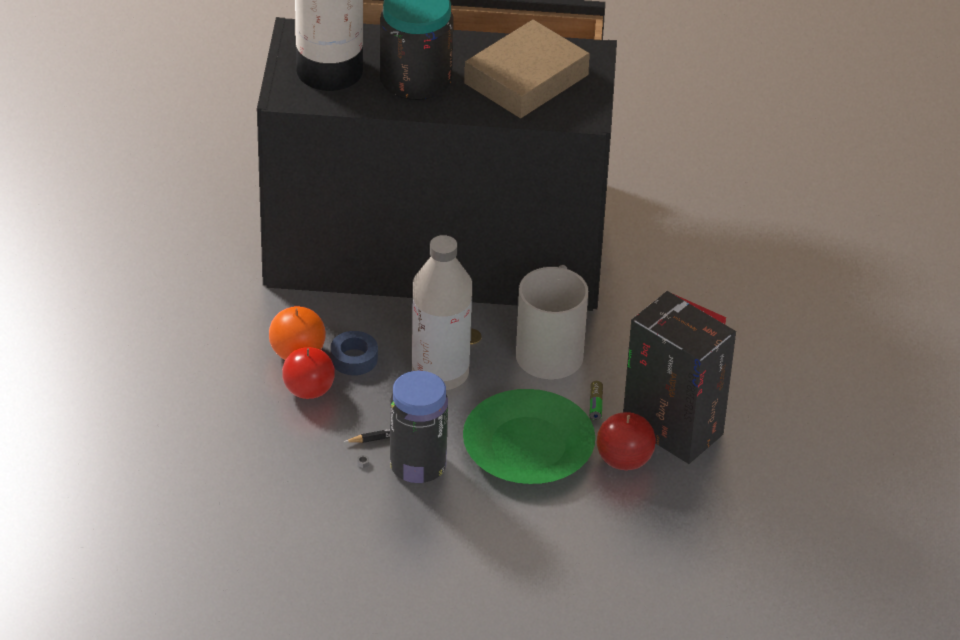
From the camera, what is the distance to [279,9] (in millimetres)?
3781

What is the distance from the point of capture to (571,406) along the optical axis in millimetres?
3230

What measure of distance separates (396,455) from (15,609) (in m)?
0.448

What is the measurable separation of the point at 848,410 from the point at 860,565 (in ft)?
0.781

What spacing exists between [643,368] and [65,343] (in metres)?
0.681

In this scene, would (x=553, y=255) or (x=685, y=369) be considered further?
(x=553, y=255)

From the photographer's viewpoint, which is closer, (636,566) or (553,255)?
(636,566)

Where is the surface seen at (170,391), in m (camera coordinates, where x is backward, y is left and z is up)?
(-3.252, 0.354, -0.082)

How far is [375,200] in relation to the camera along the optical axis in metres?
3.276

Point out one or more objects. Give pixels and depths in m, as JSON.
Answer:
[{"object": "mug", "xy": [551, 322], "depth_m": 3.222}]

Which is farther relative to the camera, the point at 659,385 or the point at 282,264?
the point at 282,264

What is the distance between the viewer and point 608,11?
379.8 cm

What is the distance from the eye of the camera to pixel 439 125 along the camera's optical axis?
3193 millimetres

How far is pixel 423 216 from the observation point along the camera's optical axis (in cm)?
328.8

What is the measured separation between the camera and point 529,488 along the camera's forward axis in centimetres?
315.6

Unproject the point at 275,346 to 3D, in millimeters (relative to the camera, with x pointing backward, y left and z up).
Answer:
(-3265, 235, -30)

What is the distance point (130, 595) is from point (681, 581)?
59.1cm

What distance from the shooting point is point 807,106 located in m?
3.662
